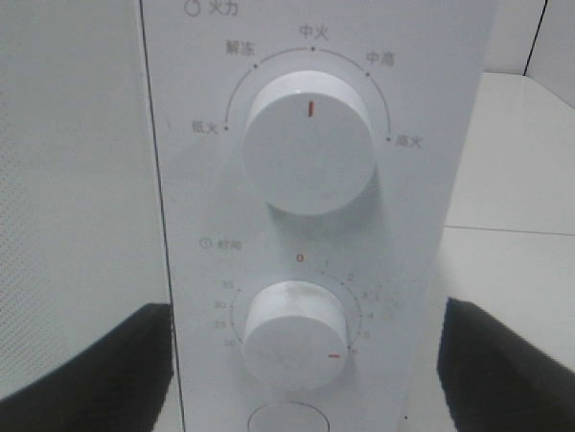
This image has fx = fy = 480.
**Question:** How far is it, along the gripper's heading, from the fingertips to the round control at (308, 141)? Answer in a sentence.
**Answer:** For the fingertips to be even with the round control at (308, 141), the arm must advance 0.029 m.

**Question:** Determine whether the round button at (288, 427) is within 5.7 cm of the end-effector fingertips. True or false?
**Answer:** False

